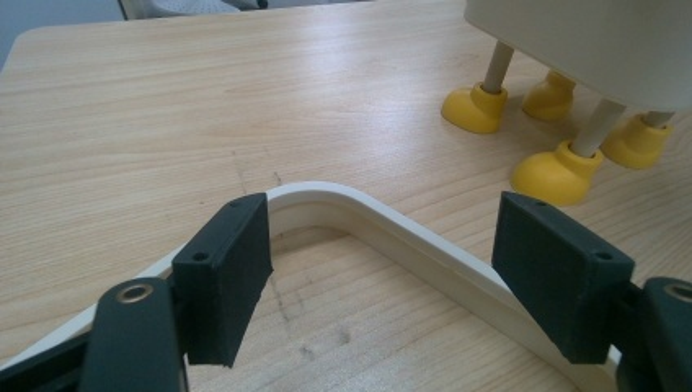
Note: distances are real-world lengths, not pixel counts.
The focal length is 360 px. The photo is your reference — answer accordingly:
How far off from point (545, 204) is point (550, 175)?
5.44 inches

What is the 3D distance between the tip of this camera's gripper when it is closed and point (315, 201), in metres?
0.064

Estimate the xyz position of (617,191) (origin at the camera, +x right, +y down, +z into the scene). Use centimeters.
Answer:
(17.7, -0.3, 23.1)

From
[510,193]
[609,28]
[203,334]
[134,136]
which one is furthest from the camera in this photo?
[134,136]

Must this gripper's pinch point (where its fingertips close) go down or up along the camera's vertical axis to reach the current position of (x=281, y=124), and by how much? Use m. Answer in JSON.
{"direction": "up", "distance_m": 0.059}

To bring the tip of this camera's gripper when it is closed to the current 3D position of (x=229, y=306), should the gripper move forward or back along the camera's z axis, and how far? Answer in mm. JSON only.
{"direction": "back", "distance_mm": 42}

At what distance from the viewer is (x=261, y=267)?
0.305 ft

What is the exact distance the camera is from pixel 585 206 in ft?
0.717

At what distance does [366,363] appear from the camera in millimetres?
144

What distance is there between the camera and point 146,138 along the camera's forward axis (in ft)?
0.777

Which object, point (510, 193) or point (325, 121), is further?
point (325, 121)

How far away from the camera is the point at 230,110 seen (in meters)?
0.268

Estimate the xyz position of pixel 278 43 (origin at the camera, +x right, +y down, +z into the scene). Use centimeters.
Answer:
(-7.0, -15.5, 35.9)

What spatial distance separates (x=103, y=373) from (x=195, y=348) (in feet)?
0.077

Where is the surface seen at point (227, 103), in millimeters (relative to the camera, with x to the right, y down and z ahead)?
(-92, -71, 273)

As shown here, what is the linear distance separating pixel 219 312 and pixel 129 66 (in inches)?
12.56

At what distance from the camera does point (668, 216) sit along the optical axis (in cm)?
21.7

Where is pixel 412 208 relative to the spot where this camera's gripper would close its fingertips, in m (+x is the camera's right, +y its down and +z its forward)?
(0.028, 0.000, 0.094)

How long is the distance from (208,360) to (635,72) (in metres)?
0.195

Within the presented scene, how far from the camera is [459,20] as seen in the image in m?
0.447

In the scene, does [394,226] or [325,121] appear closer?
[394,226]

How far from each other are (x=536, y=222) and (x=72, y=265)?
195mm

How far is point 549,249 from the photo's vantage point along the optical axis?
0.080 metres

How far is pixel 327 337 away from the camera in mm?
150

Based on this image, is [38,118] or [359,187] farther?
[38,118]

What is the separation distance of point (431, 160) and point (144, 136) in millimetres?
195

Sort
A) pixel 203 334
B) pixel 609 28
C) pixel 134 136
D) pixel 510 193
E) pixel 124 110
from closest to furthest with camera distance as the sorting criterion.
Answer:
pixel 203 334 < pixel 510 193 < pixel 609 28 < pixel 134 136 < pixel 124 110
